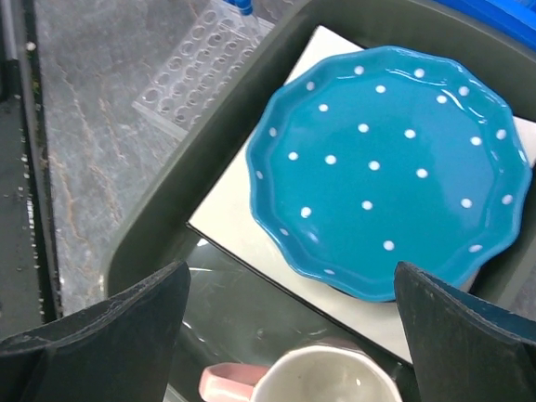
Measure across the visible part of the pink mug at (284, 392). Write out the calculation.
Physical size ≈ 11.0 cm
Edge pixels: (200, 392), (398, 392)
Apparent size = 398 − 200 = 198 px
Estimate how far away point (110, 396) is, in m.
0.087
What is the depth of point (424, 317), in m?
0.117
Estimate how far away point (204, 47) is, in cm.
36.9
